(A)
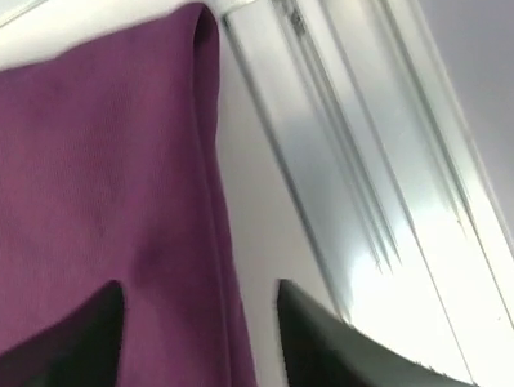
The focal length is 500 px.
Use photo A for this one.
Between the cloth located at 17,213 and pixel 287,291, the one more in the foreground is pixel 287,291.
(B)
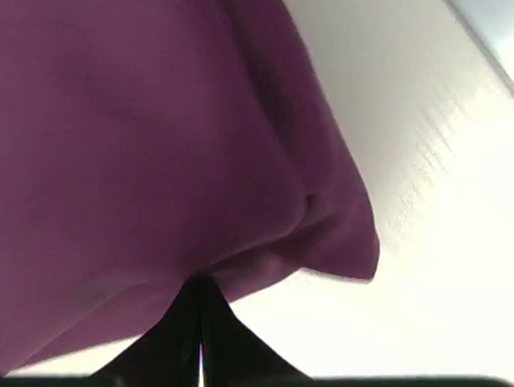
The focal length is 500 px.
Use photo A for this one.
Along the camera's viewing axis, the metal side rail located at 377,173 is twenty-one centimetres out.
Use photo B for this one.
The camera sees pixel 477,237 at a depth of sixteen centimetres.
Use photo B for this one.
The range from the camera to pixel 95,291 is sixteen centimetres.
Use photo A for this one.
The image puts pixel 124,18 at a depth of twenty-one centimetres.
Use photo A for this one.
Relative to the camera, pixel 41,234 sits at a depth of eighteen centimetres.
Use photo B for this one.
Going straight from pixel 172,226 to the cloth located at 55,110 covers five centimetres.
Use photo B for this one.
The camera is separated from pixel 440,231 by sixteen centimetres.
